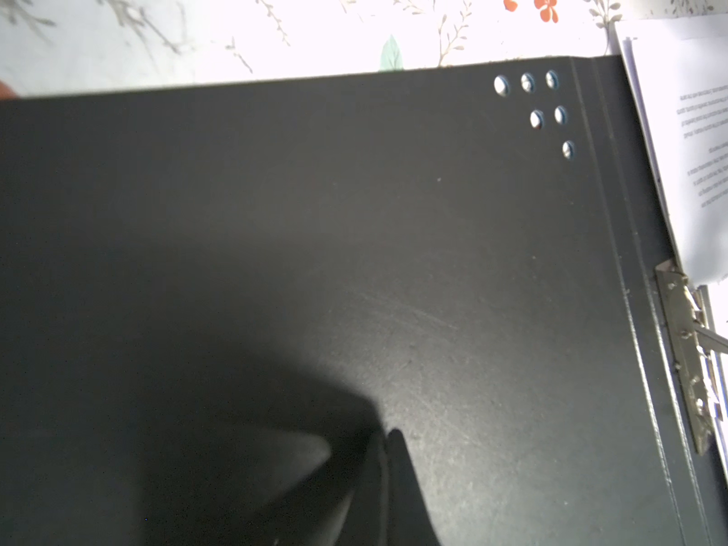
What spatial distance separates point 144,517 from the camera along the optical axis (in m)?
0.079

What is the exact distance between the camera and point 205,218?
0.087 meters

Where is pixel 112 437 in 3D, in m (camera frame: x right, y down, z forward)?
(-0.060, 0.037, 0.078)

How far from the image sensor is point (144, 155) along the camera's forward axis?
0.083 meters

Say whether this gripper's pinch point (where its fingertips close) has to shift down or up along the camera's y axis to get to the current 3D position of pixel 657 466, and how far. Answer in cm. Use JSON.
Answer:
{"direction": "down", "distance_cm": 3.9}

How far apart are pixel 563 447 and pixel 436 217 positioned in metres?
0.105

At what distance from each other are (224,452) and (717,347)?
0.235m

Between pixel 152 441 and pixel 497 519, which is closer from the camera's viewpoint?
pixel 152 441

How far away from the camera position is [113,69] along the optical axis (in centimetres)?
8.3

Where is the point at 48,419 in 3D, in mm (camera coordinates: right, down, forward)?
(-71, 31, 75)

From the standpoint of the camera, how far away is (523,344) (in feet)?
0.389

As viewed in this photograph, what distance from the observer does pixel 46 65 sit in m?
0.079

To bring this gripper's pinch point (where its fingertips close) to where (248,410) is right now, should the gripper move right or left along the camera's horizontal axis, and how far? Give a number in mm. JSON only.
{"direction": "left", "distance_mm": 38}

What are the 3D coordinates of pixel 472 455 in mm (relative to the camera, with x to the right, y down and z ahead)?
(40, 62, 108)

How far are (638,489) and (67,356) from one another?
22.1cm

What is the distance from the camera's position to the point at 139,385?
8.0cm

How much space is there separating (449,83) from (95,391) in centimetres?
13.9

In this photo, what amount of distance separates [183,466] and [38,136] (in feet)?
0.268

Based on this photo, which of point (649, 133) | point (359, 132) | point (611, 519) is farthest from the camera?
point (649, 133)

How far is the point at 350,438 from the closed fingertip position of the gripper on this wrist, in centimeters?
1.0

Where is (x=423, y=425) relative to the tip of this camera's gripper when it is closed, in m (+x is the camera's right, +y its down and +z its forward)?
(0.015, -0.002, 0.009)

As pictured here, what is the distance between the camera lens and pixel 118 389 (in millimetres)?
79

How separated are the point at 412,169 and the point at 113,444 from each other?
11.0cm

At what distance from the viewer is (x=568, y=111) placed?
0.134m

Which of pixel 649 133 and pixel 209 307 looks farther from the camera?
pixel 649 133

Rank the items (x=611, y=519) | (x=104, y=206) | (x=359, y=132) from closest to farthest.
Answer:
(x=104, y=206) → (x=359, y=132) → (x=611, y=519)

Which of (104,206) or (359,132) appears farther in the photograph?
(359,132)
